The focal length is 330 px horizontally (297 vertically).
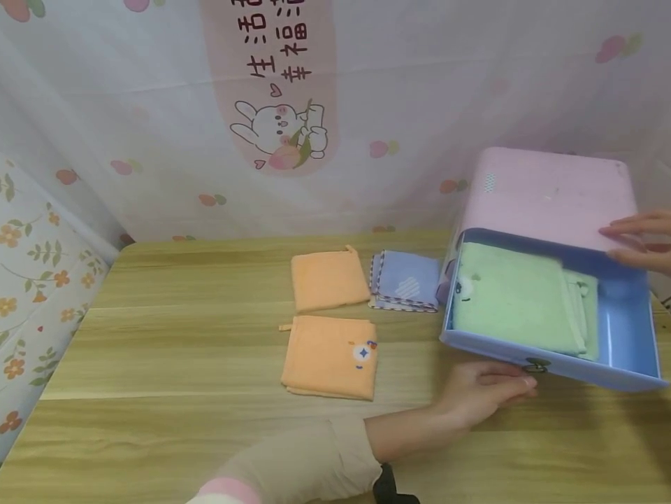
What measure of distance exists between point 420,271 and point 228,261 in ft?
1.239

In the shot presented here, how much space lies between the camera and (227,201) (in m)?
0.606

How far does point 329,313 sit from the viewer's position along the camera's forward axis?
0.560m

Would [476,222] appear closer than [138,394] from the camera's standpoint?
Yes

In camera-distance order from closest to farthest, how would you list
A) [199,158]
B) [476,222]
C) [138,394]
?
1. [476,222]
2. [138,394]
3. [199,158]

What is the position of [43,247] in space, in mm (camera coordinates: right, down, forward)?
(-459, -8, 497)

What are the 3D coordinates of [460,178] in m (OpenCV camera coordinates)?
(0.224, -0.146, 0.600)

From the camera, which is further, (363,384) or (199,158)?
(199,158)

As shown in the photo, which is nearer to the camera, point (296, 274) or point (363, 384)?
point (363, 384)

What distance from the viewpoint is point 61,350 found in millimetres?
531

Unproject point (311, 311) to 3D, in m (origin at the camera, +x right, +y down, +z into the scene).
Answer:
(-0.041, 0.115, 0.567)

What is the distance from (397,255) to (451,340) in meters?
0.269

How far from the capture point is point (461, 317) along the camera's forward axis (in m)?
0.381

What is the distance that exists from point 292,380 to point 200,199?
0.388 meters

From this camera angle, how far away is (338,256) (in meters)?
0.647

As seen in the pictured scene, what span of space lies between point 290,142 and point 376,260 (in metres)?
0.281

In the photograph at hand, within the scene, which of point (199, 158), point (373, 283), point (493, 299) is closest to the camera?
point (493, 299)

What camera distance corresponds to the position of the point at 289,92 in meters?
0.462

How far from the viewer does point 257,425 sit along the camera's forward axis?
1.463 ft

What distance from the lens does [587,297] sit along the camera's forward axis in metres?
0.393

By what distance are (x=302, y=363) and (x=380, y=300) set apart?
0.179 m

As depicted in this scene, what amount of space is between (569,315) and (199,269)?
0.595 m

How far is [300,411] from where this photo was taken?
45.7 cm
